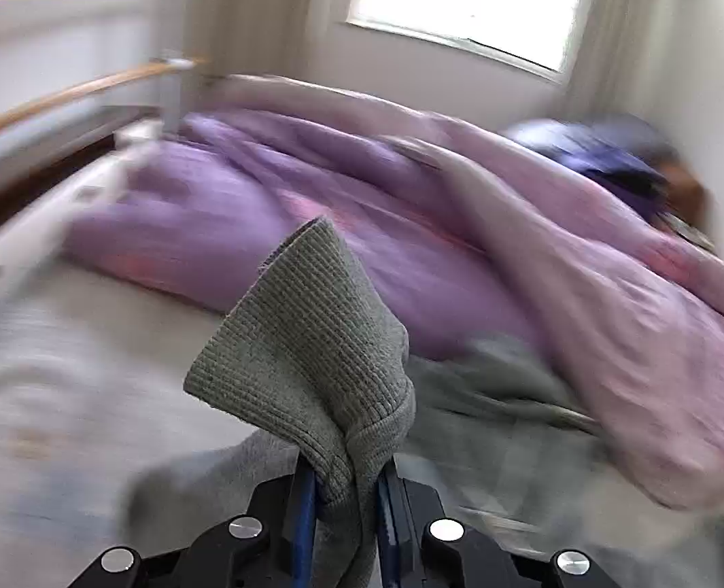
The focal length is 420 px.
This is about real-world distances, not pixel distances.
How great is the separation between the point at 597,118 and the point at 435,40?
1.193 metres

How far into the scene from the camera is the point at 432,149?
716 millimetres

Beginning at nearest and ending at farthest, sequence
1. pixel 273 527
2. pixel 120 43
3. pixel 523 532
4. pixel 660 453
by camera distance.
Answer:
pixel 273 527
pixel 523 532
pixel 660 453
pixel 120 43

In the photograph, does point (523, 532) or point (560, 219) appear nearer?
point (523, 532)

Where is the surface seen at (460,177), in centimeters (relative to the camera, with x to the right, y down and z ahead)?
(16.1, -19.2, 65.1)

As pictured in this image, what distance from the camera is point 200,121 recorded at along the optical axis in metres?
0.828

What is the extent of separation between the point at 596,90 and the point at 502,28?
756 millimetres

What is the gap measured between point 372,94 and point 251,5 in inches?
41.76

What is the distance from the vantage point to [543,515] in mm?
376

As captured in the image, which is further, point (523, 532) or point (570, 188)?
point (570, 188)

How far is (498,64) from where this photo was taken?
241.4cm

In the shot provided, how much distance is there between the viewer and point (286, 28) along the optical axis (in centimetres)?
234.1

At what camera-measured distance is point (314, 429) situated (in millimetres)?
94

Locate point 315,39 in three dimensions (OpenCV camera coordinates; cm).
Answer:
(-28.5, -171.2, 239.3)

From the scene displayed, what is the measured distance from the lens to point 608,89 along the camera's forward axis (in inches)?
87.99

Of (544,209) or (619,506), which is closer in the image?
(619,506)

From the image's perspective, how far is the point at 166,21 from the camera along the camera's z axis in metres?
2.002

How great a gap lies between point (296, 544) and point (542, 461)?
452 millimetres

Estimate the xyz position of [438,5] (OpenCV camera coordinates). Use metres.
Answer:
(0.537, -1.993, 2.317)

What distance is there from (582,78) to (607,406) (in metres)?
2.683

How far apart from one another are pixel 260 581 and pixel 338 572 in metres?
0.043

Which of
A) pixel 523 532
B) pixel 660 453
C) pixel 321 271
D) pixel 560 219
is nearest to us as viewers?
pixel 321 271

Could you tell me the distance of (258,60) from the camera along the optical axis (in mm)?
2484
